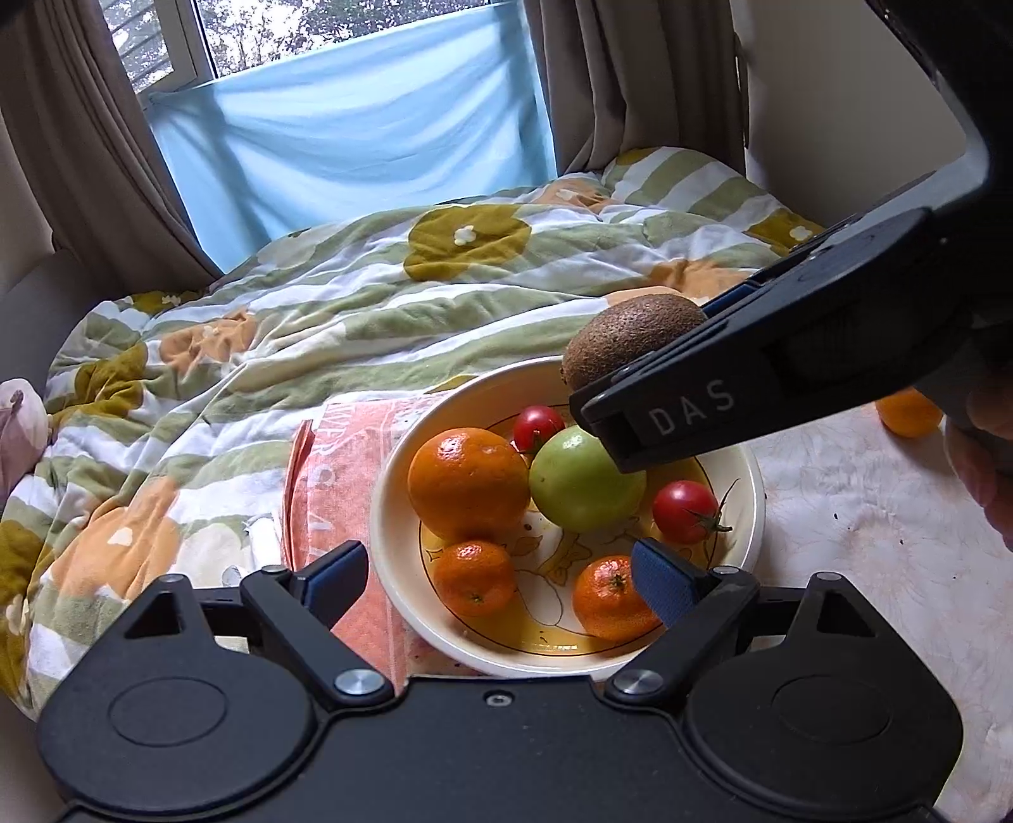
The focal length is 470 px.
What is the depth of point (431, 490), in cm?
21.9
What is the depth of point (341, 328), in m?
0.750
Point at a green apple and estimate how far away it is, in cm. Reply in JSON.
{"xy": [578, 487], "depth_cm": 20.9}
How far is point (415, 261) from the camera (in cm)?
88.9
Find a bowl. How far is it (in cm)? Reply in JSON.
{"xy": [536, 635], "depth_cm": 20.7}
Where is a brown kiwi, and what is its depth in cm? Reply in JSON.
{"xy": [634, 326], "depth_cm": 16.1}
